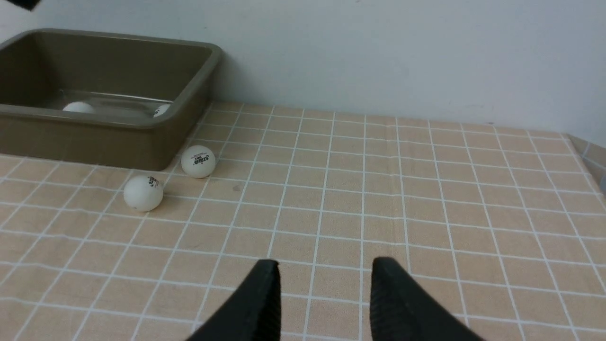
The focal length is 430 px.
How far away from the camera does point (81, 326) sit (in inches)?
14.68

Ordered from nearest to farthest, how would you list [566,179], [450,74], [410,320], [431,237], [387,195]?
1. [410,320]
2. [431,237]
3. [387,195]
4. [566,179]
5. [450,74]

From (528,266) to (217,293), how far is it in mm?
314

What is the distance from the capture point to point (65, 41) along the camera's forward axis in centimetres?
63.0

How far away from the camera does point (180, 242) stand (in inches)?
17.73

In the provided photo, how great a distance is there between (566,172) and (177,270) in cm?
50.0

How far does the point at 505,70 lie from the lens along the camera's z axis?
1.958 feet

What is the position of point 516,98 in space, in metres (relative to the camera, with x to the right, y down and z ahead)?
(0.294, -0.115, 0.622)

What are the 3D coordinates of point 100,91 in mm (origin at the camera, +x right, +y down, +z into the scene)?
(-331, -136, 674)

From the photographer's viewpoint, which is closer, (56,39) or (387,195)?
(387,195)

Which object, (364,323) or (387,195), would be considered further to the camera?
(387,195)

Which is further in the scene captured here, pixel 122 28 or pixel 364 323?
pixel 122 28

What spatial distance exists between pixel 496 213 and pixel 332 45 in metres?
0.312

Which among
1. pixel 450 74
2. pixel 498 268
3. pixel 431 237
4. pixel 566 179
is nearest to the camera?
pixel 498 268

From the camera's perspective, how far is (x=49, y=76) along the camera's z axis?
2.166 feet

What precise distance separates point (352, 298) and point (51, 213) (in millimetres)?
342

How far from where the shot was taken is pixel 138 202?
18.22 inches

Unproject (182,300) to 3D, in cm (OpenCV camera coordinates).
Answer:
(-12.0, 11.2, 39.6)

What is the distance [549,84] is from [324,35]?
1.055 ft

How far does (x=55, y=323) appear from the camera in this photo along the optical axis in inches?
14.71

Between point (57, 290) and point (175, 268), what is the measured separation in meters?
0.106

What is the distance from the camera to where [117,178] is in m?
0.525

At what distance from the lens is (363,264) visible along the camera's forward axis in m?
0.436
